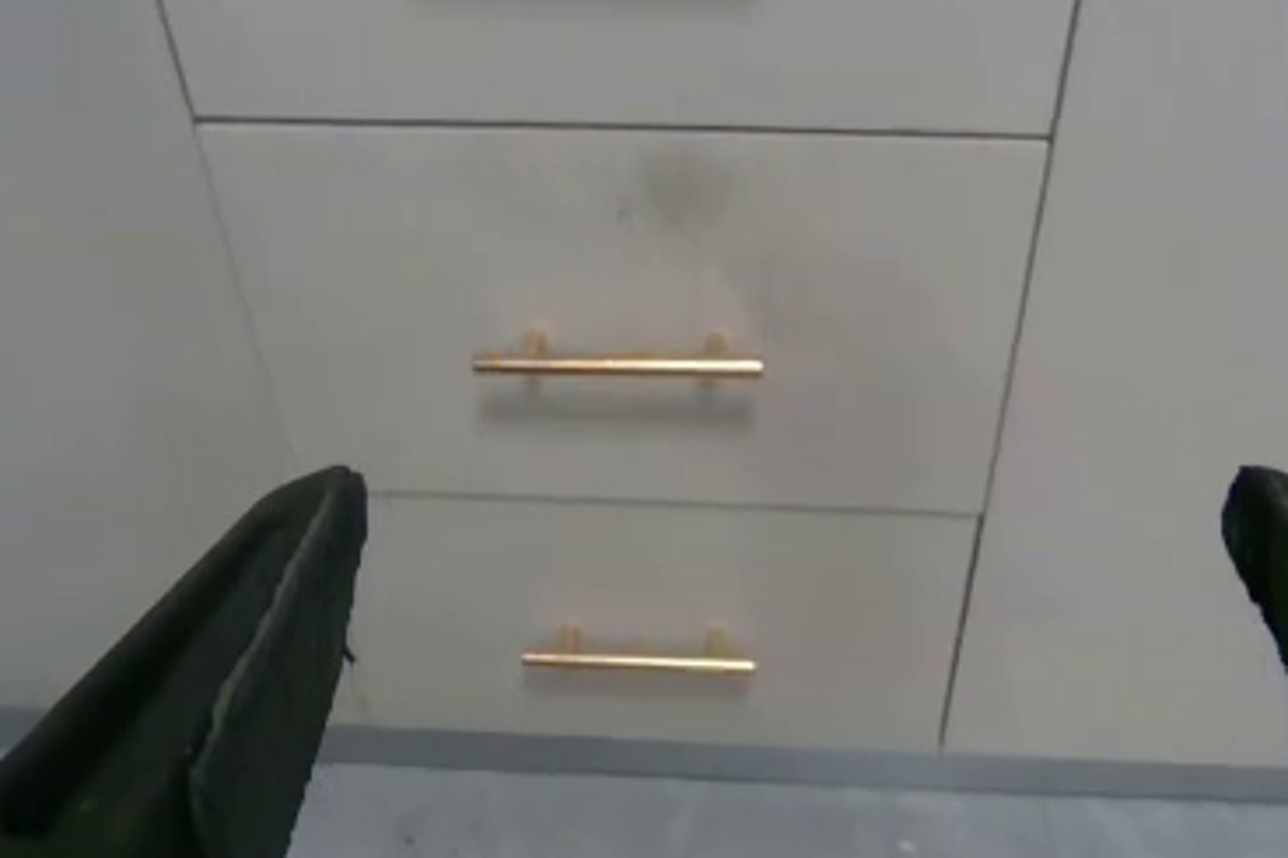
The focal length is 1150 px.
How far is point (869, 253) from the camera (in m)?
0.55
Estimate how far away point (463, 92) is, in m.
0.52
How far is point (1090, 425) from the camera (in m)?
0.60
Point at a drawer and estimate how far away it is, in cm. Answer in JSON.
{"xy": [845, 12], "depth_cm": 48.5}
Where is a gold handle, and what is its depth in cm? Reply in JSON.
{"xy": [551, 660], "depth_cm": 70.7}
